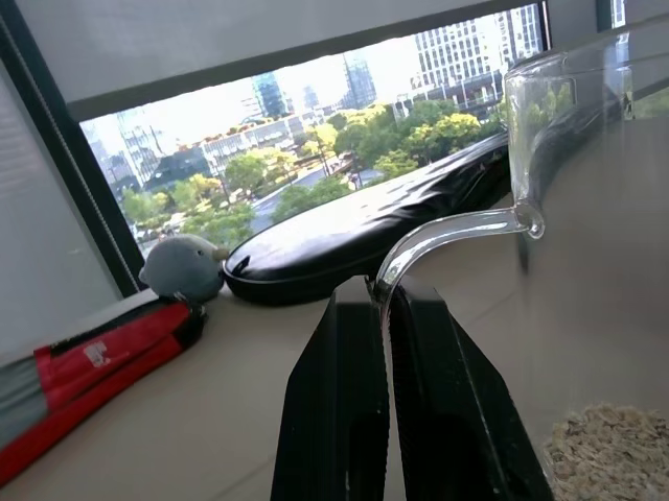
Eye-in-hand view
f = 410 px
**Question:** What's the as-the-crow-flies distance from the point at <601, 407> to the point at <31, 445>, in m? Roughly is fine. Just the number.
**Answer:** 0.28

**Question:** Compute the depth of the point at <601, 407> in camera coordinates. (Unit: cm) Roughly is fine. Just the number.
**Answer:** 14

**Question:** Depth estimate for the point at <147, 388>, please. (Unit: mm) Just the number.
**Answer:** 276

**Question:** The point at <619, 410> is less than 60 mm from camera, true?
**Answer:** No.

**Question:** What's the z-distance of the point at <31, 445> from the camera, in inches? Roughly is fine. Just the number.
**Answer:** 9

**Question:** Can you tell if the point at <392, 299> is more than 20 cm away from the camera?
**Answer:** No.

